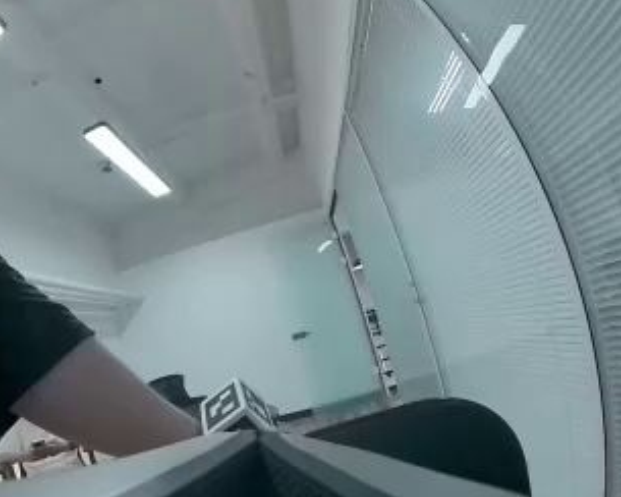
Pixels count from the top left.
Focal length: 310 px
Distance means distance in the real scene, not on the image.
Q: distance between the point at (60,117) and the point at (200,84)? The Euclidean distance from the point at (60,117) to the point at (200,84) measures 1.389m.
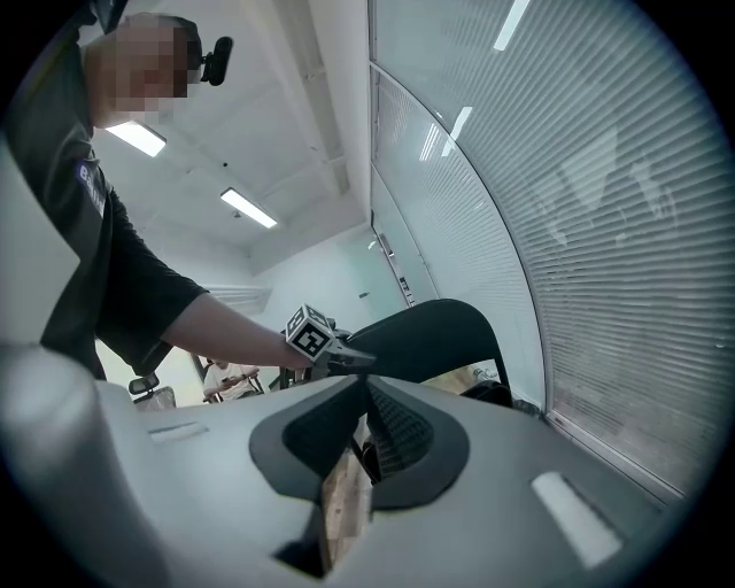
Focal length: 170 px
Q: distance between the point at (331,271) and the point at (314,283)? The Euclidean distance from the point at (331,271) to the point at (314,283) measures 0.491m.
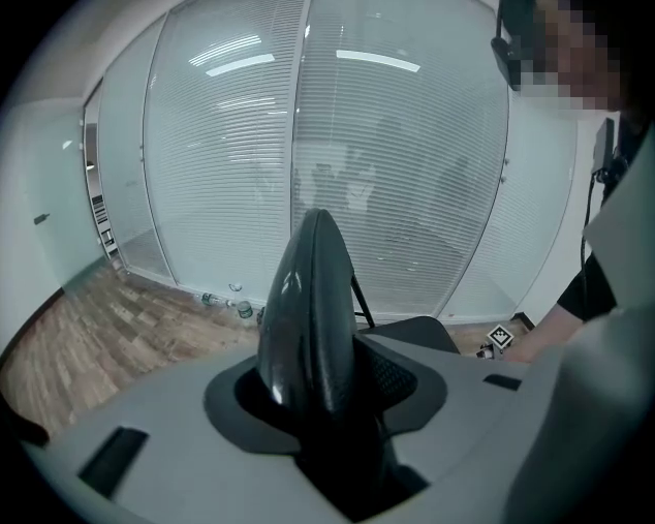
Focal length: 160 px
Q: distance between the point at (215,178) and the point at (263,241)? The Euclidean distance from the point at (215,178) to the point at (263,241) measures 0.437m.
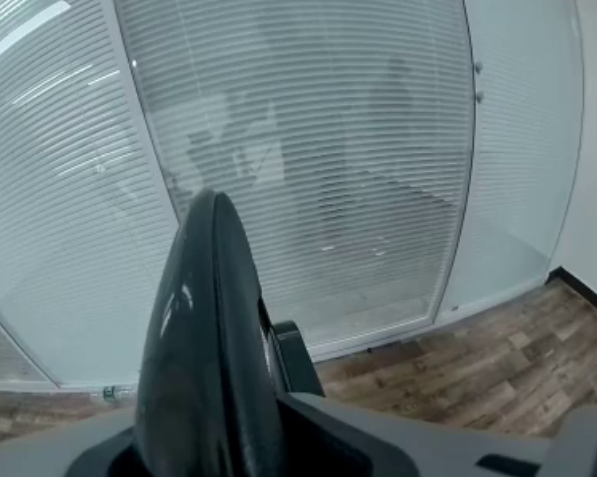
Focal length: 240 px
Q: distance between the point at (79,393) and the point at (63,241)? The Euclidean distance from the point at (79,393) to the point at (63,241) measures 1.002m.
